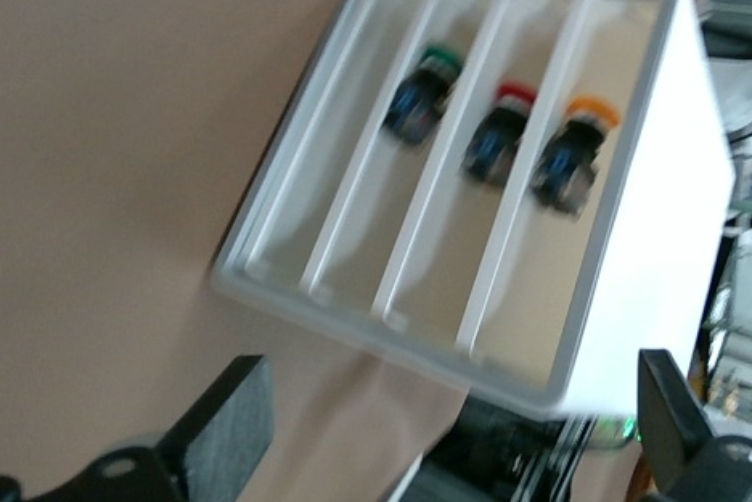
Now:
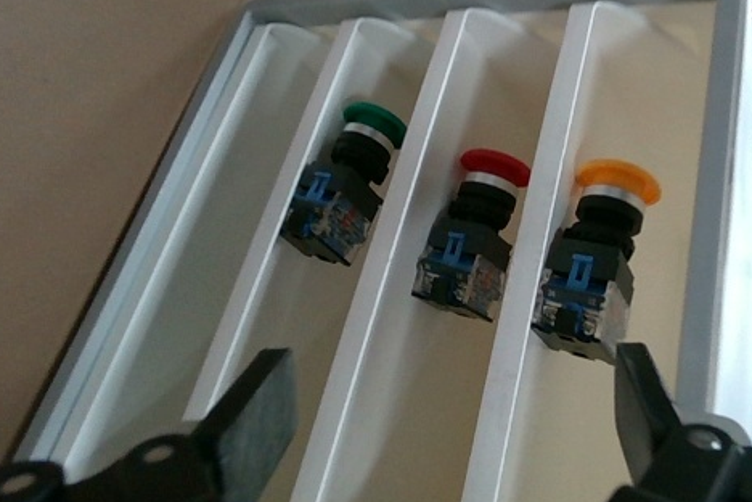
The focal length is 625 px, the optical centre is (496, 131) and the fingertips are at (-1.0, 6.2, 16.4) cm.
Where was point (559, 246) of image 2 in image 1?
[551, 144]
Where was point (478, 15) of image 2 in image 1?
out of view
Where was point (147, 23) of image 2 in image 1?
out of view
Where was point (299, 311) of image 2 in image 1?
[389, 177]
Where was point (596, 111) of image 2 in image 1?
[589, 64]
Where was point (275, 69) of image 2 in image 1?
[380, 15]
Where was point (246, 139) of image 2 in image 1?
[358, 62]
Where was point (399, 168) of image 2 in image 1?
[458, 89]
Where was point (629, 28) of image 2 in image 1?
[615, 10]
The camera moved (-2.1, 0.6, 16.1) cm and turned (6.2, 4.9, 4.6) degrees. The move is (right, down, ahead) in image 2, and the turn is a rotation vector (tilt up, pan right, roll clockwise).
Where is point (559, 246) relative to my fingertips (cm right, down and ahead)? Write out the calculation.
In image 1: (551, 144)
Lens distortion: small
With the camera's turn undone = (551, 144) rotated by (-6.2, -4.9, -4.6) degrees = (501, 210)
Shift in x = 501 - 559 = -58 px
Pixels from centre = 501 - 496 = 5 px
Depth = (focal length * move right - pixels from centre * move ahead) / shift = (625 * (-2.1) - 5 * 16.1) / (-58) = (-1312.5 - 80.5) / (-58) = -1393 / (-58) = 24.0 cm
Right of the camera = (x - centre x) * depth / focal length = (559 - 496) * 24.0 / 625 = 2.4 cm
Down from the camera = (y - centre y) * depth / focal length = (246 - 131) * 24.0 / 625 = 4.4 cm
From the fingertips = (right, down, depth) - fingertips = (2.4, 4.4, 24.0) - (-1.0, 6.2, 16.4) = (3.4, -1.8, 7.6) cm
Between the fingers? no
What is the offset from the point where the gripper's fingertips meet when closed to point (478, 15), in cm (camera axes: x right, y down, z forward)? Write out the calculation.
In image 1: out of view, so can't triangulate
Depth by eye ≈ 30.5 cm
Right of the camera = (x - centre x) * depth / focal length = (478 - 496) * 30.5 / 625 = -0.9 cm
Down from the camera = (y - centre y) * depth / focal length = (15 - 131) * 30.5 / 625 = -5.7 cm
From the fingertips = (right, down, depth) - fingertips = (-0.9, -5.7, 30.5) - (-1.0, 6.2, 16.4) = (0.1, -11.9, 14.1) cm
Between the fingers? no
